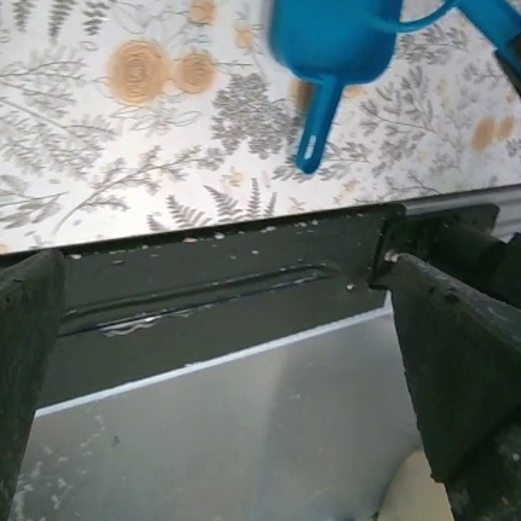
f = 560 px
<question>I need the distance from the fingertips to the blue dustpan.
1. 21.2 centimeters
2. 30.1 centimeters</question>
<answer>2</answer>
